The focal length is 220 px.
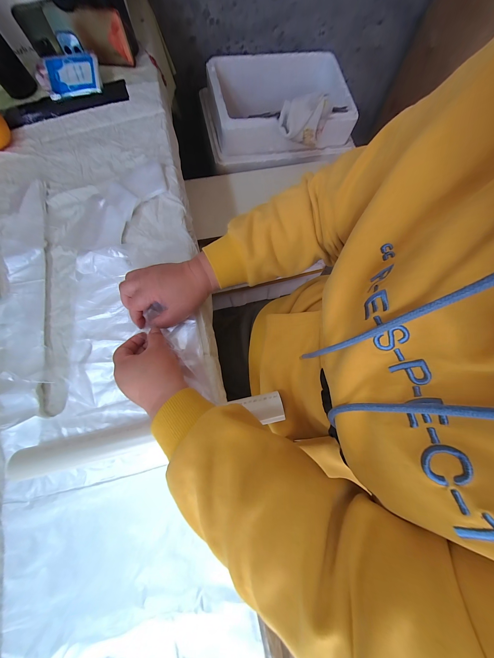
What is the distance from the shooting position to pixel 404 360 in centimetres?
17.1

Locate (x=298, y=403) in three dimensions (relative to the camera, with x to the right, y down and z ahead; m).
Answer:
(0.072, 0.104, 0.307)

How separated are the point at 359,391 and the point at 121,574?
37.1 cm

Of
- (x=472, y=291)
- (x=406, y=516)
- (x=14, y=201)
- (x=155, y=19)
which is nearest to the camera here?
(x=472, y=291)

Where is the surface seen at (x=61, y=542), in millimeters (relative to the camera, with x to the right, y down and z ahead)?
(-242, 279, 288)

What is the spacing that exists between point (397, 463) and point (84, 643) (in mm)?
426

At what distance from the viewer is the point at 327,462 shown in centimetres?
28.7

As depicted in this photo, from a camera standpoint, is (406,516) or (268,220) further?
(268,220)

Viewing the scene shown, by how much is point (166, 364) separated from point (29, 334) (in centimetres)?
26.1

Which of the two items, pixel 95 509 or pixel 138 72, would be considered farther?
pixel 138 72

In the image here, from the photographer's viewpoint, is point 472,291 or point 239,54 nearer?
point 472,291

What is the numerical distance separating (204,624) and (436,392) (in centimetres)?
37.7

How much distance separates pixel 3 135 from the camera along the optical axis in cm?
41.3

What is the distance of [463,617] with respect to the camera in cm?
11.1

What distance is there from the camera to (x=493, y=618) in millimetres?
106

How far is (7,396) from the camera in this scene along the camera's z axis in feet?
1.060

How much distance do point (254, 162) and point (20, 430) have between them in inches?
33.68

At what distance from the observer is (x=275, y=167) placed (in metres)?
0.716

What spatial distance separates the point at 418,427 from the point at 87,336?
41.7 cm

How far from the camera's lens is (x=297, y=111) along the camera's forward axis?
607 mm

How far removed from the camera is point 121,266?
14.31 inches

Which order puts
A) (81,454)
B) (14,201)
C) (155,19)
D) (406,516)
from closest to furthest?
(406,516) < (81,454) < (14,201) < (155,19)

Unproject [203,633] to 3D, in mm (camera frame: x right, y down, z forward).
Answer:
(-51, 362, 262)
